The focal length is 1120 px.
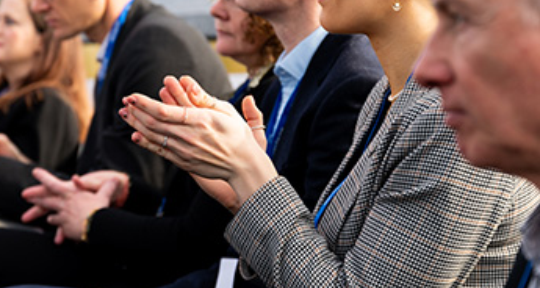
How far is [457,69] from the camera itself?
44.9 inches

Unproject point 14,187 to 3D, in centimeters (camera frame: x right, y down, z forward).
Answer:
(-77, 13, 337)

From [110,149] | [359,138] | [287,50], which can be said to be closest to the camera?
[359,138]

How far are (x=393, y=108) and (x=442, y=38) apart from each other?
655mm

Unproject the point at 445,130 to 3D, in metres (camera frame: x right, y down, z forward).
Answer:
(0.26, -0.02, 1.65)

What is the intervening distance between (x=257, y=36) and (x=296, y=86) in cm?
58

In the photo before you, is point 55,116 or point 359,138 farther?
point 55,116

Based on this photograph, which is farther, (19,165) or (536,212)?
(19,165)

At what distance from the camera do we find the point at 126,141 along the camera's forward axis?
3.15 m

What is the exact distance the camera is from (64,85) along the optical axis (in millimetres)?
4062

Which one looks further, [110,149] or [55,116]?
[55,116]

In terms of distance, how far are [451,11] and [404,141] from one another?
0.58 m

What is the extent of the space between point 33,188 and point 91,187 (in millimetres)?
175

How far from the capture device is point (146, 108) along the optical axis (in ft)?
5.99

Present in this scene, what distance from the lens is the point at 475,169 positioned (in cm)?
162

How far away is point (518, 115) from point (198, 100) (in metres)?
0.86

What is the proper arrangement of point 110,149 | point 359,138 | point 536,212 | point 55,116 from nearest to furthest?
point 536,212, point 359,138, point 110,149, point 55,116

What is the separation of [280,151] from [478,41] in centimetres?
124

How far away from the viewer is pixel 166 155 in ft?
6.14

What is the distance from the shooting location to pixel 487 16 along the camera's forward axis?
1095 millimetres

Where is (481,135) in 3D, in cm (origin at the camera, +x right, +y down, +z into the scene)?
(21, -1, 116)

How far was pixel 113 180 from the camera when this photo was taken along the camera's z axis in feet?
9.94

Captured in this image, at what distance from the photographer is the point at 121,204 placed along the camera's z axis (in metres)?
3.05
